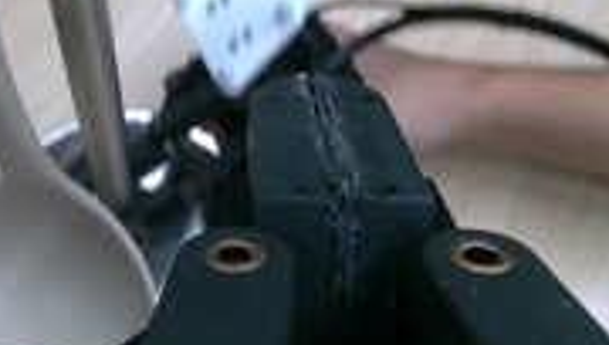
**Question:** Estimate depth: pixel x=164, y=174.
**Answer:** 37.1 cm

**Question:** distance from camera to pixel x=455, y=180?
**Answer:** 43.6 cm

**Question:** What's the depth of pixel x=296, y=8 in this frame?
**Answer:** 28.9 cm

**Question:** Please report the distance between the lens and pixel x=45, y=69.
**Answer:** 43.9 cm

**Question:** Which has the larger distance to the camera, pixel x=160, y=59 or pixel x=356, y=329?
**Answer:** pixel x=160, y=59

